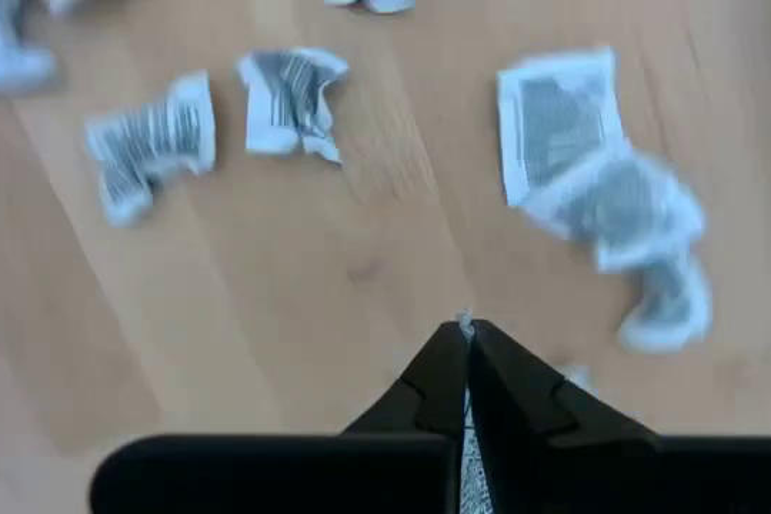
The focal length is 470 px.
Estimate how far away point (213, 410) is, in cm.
19.3
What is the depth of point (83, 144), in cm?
17.4
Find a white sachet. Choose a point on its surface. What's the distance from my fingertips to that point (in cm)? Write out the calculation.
Where the fingertips would meet: pixel (461, 339), depth ≈ 10.9 cm
White sachet: pixel (150, 142), depth ≈ 16.6 cm
Forward = object depth − fingertip depth = 16.6 − 10.9 = 5.7 cm
Right of the fingertips ≈ -10.6 cm
Down from the fingertips ≈ -6.1 cm
Straight-line distance = √(forward² + right² + down²) = √(5.7² + (-10.6)² + (-6.1)²) = 13.5 cm
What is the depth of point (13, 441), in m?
0.19
